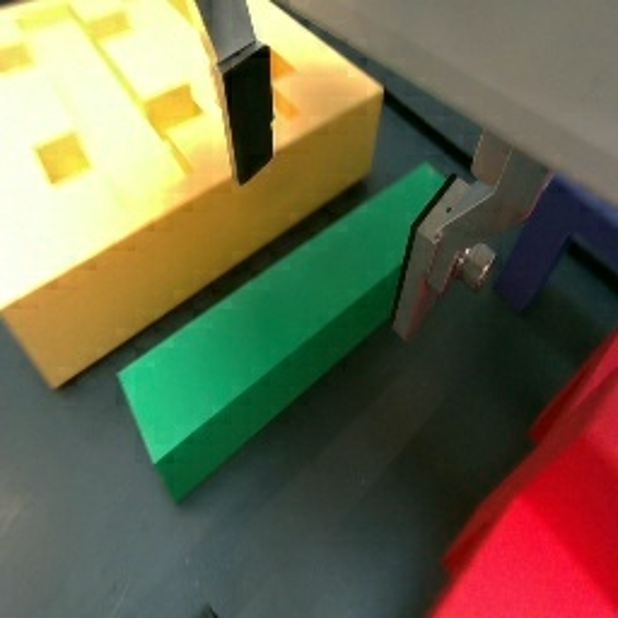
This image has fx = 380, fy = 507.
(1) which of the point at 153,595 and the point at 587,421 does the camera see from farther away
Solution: point at 153,595
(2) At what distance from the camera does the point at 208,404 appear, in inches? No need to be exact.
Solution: 6
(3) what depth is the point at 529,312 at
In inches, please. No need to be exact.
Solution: 9
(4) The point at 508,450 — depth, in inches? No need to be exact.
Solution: 7
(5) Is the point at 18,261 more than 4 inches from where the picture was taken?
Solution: yes
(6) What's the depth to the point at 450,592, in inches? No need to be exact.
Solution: 4
